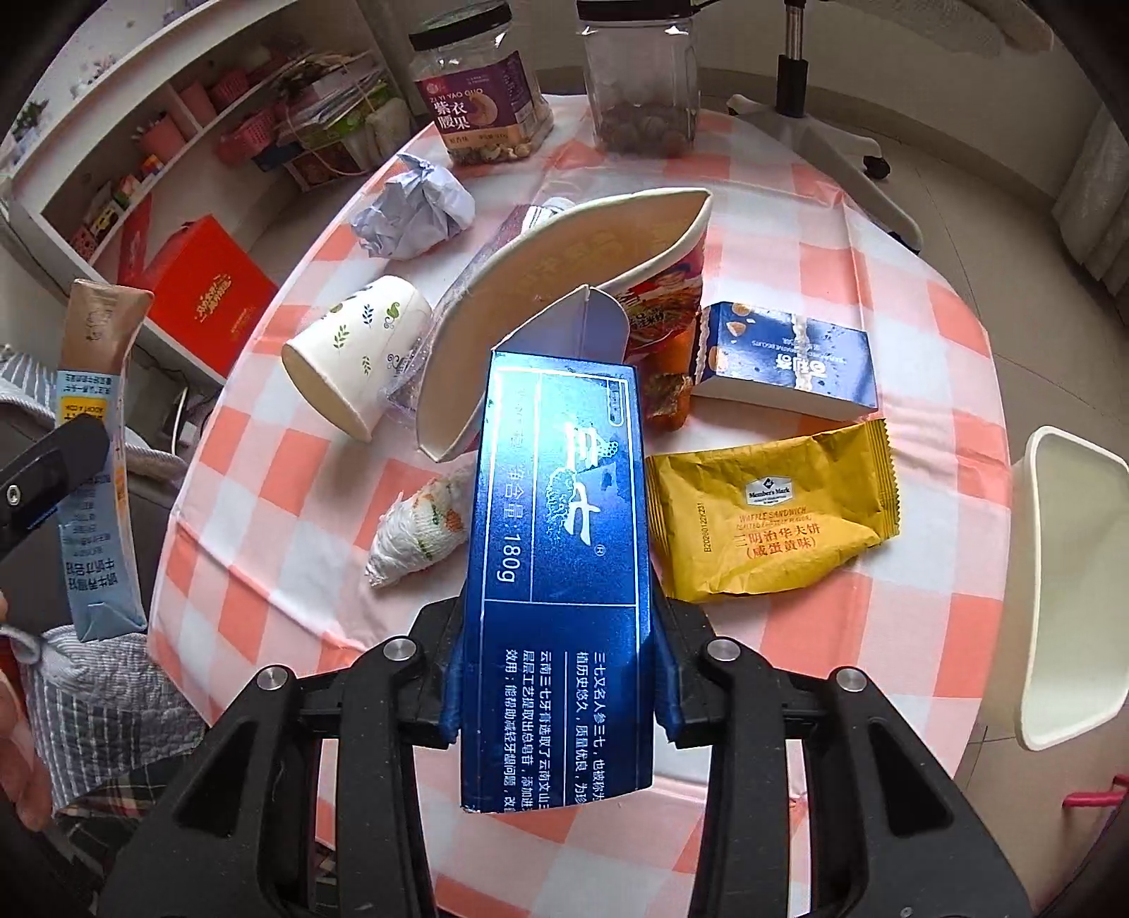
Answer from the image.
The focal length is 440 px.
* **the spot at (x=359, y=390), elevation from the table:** 1.9 in
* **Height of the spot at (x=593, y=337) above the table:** 3.9 in
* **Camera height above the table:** 8.0 in
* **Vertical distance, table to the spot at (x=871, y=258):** 0.0 in
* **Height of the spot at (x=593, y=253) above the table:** 3.9 in
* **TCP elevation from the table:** 2.8 in
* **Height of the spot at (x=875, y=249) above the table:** 0.0 in
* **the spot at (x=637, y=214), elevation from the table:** 4.4 in
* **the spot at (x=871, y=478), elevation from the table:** 0.6 in
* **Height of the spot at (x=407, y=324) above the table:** 1.6 in
